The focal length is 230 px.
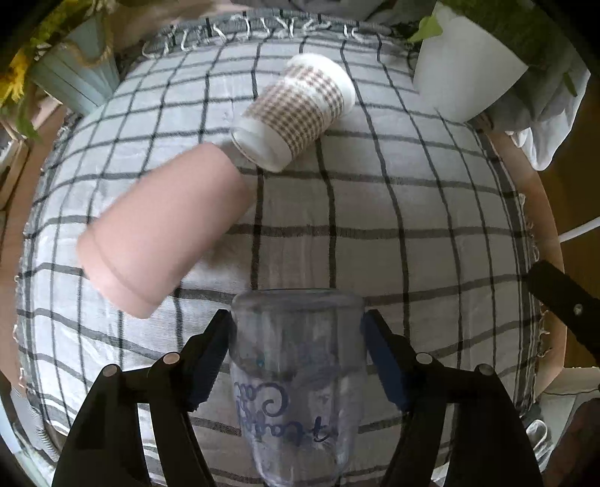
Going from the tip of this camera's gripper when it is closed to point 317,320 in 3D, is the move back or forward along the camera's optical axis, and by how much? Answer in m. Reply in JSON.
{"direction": "back", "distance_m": 0.039}

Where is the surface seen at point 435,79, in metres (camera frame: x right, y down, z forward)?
(0.179, -0.227, 0.192)

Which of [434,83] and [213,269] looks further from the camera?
[434,83]

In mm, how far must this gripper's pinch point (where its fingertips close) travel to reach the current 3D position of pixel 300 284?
34

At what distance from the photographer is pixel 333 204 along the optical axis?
0.586 feet

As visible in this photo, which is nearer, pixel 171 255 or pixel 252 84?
pixel 171 255

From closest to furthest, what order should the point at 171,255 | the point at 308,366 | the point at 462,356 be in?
the point at 308,366
the point at 171,255
the point at 462,356

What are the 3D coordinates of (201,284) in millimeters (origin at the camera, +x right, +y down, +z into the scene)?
(-70, 22, 157)

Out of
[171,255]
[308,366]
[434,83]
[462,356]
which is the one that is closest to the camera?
[308,366]

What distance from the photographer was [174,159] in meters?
0.119

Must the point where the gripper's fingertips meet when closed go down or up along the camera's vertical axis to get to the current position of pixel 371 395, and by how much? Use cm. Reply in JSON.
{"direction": "down", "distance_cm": 7.2}

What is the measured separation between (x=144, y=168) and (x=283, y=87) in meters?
0.149

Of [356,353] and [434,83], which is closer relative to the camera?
[356,353]

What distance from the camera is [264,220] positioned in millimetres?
171

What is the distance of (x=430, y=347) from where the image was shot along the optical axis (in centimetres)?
15.6

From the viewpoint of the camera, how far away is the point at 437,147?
20.7 centimetres

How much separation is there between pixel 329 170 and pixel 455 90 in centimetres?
22.1

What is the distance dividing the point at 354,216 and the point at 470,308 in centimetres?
14.1

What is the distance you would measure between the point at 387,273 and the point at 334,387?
11.0 centimetres

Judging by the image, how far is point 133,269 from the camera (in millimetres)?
101

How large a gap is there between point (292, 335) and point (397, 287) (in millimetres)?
112

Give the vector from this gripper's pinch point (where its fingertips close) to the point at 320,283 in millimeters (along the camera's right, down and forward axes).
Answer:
(17, -14, 33)

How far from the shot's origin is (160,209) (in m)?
0.108

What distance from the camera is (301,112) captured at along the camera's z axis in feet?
0.460

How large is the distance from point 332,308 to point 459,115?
1.072 feet

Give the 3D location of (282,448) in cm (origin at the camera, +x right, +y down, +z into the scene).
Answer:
(-0.6, 8.1, 7.1)

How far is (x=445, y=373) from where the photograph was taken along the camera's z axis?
0.061 metres
